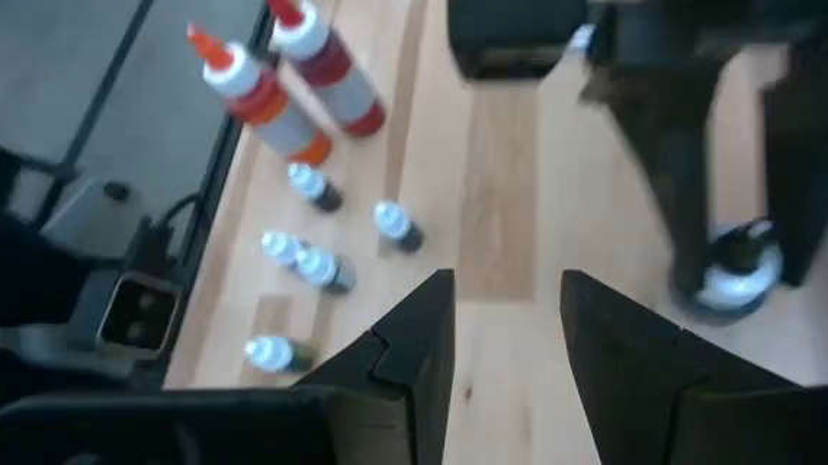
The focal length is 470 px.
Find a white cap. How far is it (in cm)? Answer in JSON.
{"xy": [392, 220], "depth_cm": 26.0}
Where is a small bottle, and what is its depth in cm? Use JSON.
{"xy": [311, 183], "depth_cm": 29.0}
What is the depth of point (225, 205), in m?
0.344
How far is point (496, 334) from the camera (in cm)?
26.1
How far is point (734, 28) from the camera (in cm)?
14.0
